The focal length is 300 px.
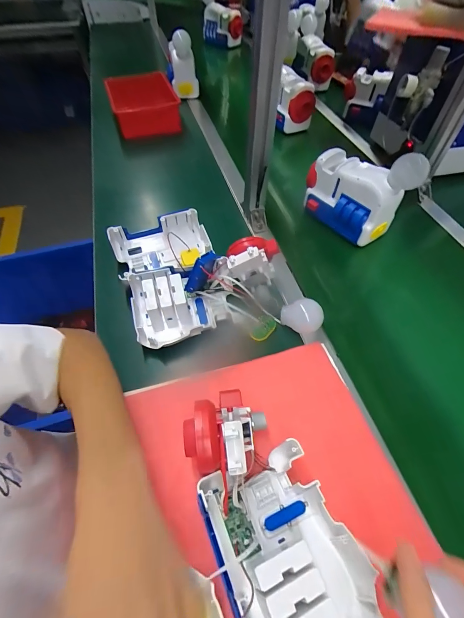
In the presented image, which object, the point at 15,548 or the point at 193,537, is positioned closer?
the point at 15,548

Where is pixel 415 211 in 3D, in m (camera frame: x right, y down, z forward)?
(0.562, -0.300, 0.921)

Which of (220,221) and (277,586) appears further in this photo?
(220,221)

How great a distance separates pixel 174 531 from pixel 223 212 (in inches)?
38.11

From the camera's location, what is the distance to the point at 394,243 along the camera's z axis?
1.02 m

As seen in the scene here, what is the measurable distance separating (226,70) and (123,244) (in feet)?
3.82

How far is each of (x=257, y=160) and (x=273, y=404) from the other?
47.2cm

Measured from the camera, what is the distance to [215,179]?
1012mm

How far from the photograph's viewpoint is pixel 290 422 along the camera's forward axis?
0.43m

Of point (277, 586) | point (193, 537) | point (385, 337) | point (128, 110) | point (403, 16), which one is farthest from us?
point (385, 337)

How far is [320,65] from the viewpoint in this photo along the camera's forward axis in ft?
3.29

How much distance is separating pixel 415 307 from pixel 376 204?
68.1cm

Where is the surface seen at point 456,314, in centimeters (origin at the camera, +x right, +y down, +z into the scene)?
(76.8, 1.8, 103.2)

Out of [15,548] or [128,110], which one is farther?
[128,110]

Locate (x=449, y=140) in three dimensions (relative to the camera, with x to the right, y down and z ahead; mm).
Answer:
(484, -376, 670)

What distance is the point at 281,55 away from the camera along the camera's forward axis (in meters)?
0.49

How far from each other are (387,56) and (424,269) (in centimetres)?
68.4

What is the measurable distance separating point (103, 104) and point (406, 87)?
1.25m

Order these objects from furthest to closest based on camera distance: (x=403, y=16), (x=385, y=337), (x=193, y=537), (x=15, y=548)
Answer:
(x=385, y=337) → (x=403, y=16) → (x=193, y=537) → (x=15, y=548)

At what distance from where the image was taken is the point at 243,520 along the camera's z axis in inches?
14.02

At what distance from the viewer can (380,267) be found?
110.5cm

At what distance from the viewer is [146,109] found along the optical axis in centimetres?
83.5

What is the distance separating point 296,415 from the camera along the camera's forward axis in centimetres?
43.8
